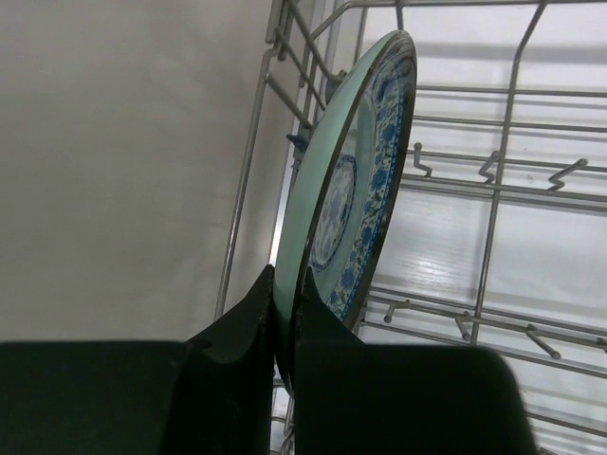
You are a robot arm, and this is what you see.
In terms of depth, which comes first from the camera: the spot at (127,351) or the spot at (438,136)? the spot at (127,351)
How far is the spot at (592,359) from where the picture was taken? 27.7 cm
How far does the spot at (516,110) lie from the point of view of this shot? 30.4 cm
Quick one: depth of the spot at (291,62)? 25.0 cm
